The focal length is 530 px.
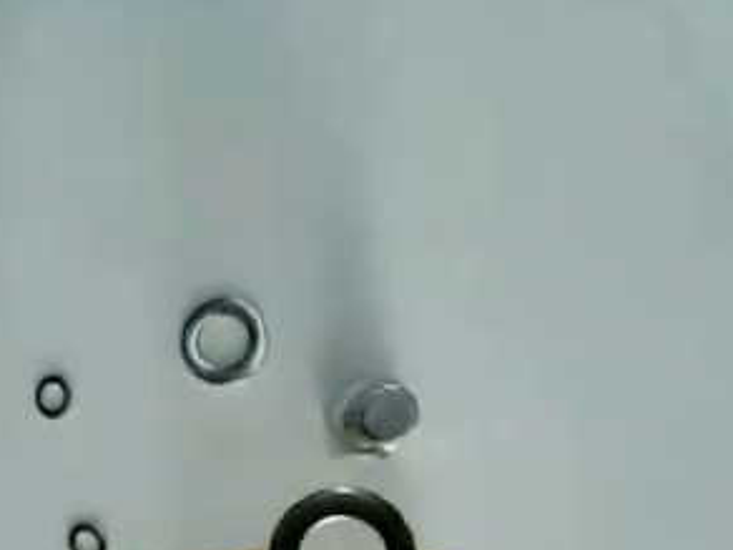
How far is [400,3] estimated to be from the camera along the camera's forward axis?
0.894ft

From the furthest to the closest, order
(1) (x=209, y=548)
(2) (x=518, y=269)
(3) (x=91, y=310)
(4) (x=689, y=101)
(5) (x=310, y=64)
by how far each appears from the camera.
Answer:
(4) (x=689, y=101)
(5) (x=310, y=64)
(2) (x=518, y=269)
(3) (x=91, y=310)
(1) (x=209, y=548)

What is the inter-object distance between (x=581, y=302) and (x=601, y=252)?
0.029m

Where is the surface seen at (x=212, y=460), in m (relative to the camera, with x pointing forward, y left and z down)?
(0.196, 0.061, 0.073)

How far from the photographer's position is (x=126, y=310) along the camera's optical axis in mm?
210

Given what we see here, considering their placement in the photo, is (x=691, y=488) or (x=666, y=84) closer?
(x=691, y=488)

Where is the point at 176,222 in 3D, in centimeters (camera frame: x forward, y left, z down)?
(22.4, 8.3, -2.4)

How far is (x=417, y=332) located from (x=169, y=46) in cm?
19.5

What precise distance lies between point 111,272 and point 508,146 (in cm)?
19.3

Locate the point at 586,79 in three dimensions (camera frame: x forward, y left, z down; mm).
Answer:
(270, -125, -112)

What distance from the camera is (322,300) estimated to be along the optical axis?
8.63 inches

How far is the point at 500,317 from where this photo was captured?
0.735ft

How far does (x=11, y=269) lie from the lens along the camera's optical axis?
0.691ft

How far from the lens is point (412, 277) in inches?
8.88

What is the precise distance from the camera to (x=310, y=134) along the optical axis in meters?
0.242

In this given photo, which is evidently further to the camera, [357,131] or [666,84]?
[666,84]

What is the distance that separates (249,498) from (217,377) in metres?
0.050

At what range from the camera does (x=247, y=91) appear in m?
0.246

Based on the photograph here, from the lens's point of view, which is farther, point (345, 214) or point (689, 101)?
point (689, 101)

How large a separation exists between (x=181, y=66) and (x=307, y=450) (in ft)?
0.647

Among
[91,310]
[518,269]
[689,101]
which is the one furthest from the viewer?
[689,101]

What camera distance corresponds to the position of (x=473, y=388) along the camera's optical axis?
214mm

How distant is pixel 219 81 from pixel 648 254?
0.751 ft
